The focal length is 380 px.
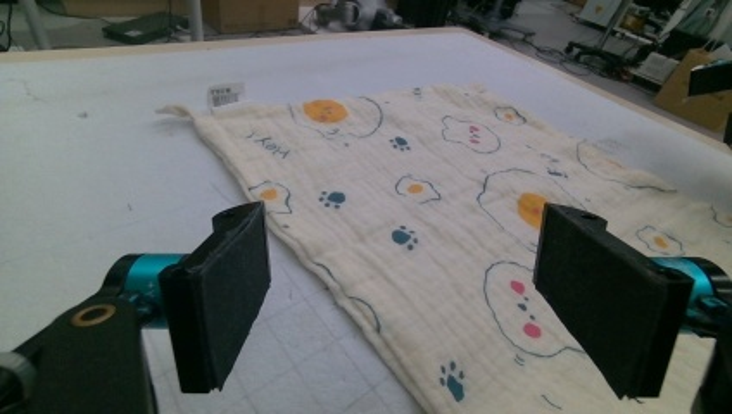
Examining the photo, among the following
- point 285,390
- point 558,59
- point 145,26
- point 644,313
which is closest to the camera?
point 644,313

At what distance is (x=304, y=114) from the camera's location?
293 millimetres

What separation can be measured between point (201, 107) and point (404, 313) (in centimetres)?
21.2

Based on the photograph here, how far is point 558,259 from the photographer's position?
3.63 inches

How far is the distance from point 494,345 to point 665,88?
314.4cm

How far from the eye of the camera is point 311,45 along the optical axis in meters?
0.414

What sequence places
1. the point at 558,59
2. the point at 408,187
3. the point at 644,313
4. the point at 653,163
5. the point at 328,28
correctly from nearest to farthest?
the point at 644,313 → the point at 408,187 → the point at 653,163 → the point at 328,28 → the point at 558,59

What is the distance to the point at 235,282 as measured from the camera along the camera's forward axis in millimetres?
78

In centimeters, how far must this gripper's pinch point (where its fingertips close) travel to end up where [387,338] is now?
6.7

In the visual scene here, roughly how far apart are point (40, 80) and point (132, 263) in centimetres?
28.4

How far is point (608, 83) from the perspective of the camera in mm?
2722

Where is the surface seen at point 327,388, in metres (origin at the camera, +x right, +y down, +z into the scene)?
(-0.015, 0.068, 0.139)

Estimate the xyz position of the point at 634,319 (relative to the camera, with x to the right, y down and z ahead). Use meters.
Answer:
(0.048, 0.020, 0.067)

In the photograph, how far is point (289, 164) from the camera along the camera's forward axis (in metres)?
0.241

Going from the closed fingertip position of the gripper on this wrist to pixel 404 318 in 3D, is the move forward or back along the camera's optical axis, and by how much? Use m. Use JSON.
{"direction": "forward", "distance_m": 0.055}

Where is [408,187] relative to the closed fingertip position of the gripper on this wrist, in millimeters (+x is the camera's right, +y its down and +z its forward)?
(18, -20, 131)

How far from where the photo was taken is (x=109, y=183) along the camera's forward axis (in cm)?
19.9

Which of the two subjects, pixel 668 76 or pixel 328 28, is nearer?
pixel 328 28

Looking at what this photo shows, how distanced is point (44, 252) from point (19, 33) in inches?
84.53

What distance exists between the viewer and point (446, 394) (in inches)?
5.75

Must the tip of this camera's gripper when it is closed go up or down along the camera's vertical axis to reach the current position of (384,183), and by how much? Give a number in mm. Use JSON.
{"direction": "up", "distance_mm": 23}

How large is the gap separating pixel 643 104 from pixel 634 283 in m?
3.112

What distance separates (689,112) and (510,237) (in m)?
3.046

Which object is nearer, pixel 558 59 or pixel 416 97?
pixel 416 97

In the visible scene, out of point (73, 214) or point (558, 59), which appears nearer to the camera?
point (73, 214)

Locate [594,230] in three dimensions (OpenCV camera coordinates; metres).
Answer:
(0.050, 0.005, 0.082)

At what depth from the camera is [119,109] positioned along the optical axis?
0.254 m
